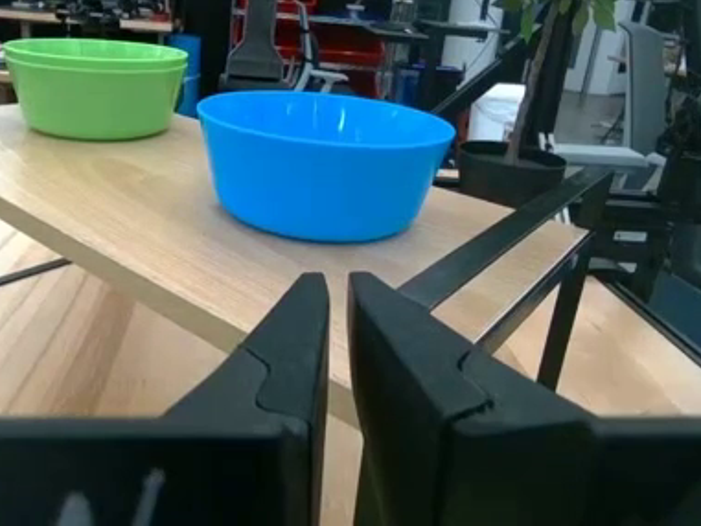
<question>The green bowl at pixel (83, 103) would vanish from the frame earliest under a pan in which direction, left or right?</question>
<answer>right</answer>
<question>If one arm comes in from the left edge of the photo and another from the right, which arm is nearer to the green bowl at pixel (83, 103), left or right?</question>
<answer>left</answer>
